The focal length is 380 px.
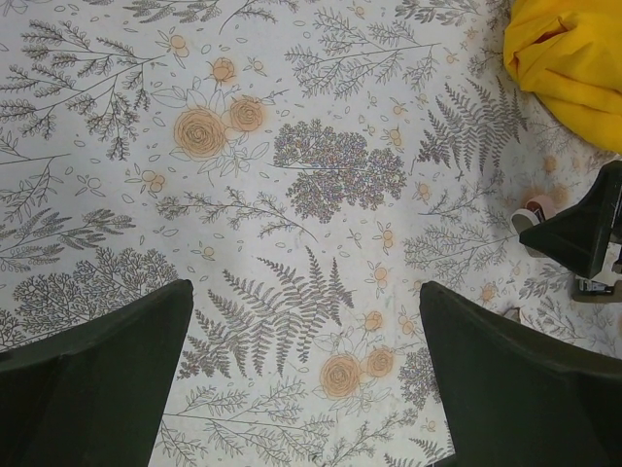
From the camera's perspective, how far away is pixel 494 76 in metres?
0.41

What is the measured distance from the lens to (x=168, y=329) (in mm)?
125

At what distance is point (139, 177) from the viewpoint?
28.0 cm

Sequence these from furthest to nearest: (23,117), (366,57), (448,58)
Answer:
(448,58) → (366,57) → (23,117)

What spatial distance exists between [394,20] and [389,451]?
1.348 ft

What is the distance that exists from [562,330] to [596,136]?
8.90 inches

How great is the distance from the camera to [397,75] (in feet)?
1.19

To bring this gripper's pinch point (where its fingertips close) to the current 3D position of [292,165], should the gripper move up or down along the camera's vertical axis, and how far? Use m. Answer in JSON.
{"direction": "up", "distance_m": 0.080}

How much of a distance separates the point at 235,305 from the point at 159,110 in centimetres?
16.2

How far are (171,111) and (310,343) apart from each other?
220 mm

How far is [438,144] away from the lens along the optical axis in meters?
0.38

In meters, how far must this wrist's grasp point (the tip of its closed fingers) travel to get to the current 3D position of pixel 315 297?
0.18

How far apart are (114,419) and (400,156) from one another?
1.067ft

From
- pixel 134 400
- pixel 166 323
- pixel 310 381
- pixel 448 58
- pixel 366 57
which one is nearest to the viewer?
pixel 134 400

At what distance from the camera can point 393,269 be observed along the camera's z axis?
357 mm

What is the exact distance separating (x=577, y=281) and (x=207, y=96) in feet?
1.50

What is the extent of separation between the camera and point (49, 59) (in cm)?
26.0

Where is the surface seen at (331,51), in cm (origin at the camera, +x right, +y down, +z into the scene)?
(1.6, -16.8, 33.8)

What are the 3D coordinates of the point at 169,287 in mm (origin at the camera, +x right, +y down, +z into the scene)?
(-50, 17, 130)

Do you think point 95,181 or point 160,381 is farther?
point 95,181

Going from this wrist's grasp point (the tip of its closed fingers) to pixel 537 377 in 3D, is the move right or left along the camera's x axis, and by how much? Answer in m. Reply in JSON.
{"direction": "right", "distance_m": 0.047}

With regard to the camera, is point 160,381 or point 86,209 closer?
point 160,381

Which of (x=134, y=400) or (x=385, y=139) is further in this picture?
(x=385, y=139)

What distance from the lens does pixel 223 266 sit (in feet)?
0.99

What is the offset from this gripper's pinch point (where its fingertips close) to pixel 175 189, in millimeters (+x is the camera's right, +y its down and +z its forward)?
(-102, -56, 140)

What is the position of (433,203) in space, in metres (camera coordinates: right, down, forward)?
(0.119, -0.034, 0.375)

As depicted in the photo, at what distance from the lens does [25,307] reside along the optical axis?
0.25 m
